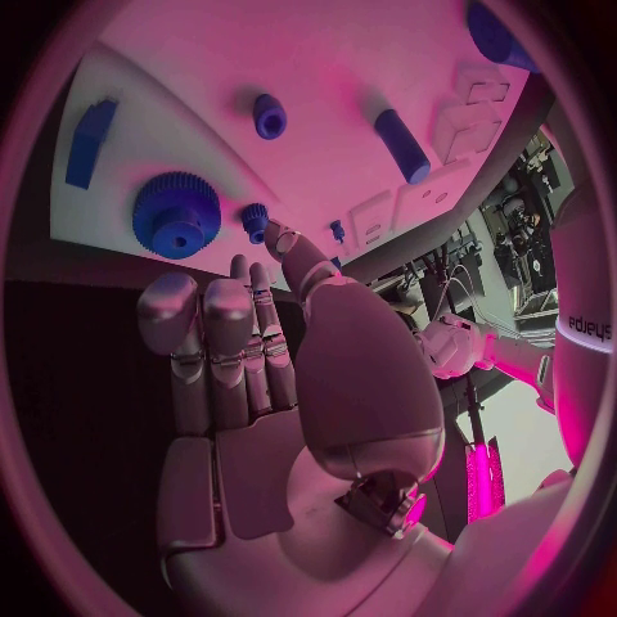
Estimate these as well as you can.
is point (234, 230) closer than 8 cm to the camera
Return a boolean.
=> false
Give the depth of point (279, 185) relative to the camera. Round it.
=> 10 cm
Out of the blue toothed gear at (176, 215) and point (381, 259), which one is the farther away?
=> point (381, 259)
